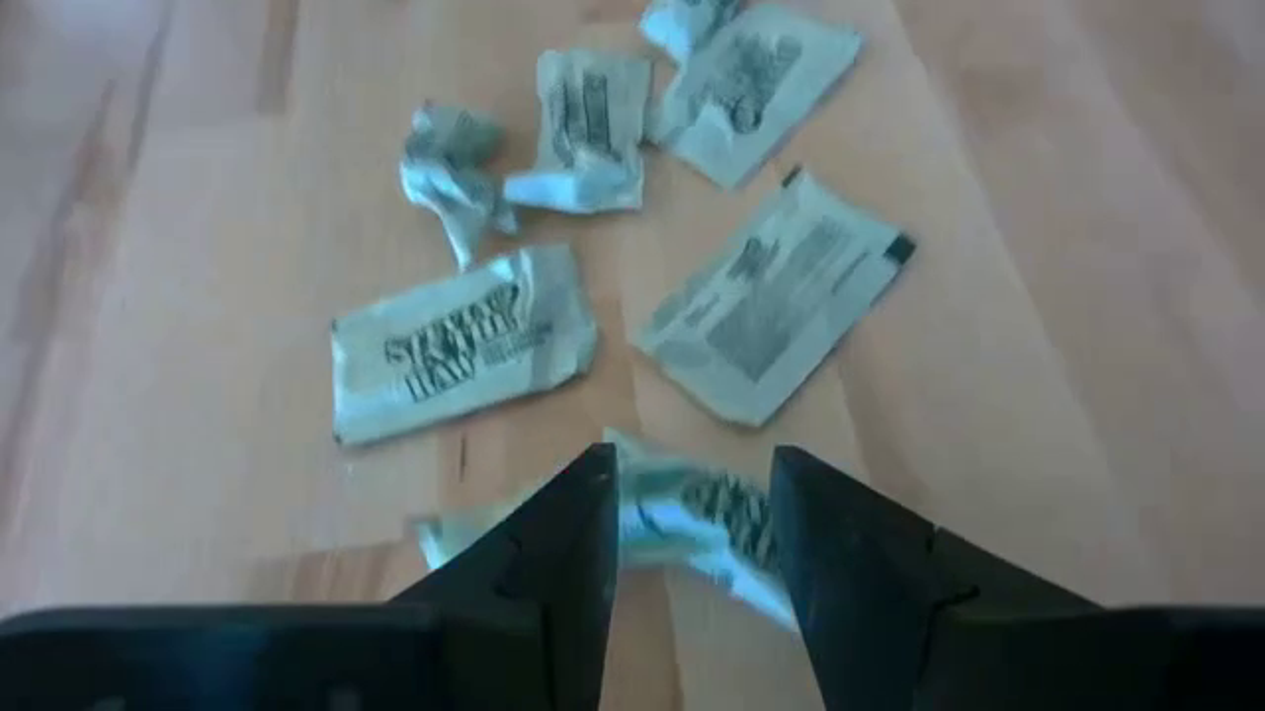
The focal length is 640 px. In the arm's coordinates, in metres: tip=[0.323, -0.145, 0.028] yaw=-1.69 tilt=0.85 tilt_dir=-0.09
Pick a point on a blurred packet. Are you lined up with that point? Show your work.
Blurred packet: at (692, 518)
Going straight down, the gripper lands at: (693, 500)
Error right in the picture: about -0.001 m
Error up in the picture: about -0.004 m
Picture right, in the arm's axes = (cos(yaw), sin(yaw)) = (cos(-1.69), sin(-1.69)) = (-0.119, -0.993)
Picture up, in the arm's axes = (-sin(yaw), cos(yaw)) = (0.993, -0.119)
Move = error right * picture right + error up * picture up = -0.001 * (-0.119, -0.993) + (-0.004) * (0.993, -0.119) = (-0.004, 0.001) m
Goal = tip + move = (0.323, -0.145) + (-0.004, 0.001) = (0.319, -0.144) m
Length of the move = sqrt((-0.004)^2 + 0.001^2) = 0.004 m
Lined up (within 0.02 m)? 0.004 < 0.02, so yes
